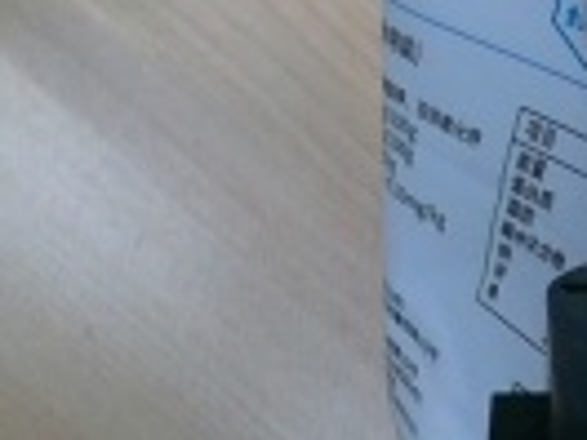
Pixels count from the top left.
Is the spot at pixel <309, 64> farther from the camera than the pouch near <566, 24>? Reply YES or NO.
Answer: YES
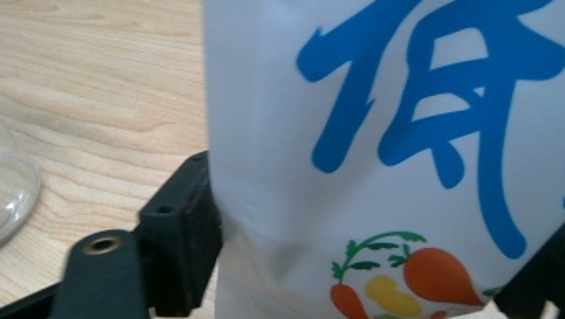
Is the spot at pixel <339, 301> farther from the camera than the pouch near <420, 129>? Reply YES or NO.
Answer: YES
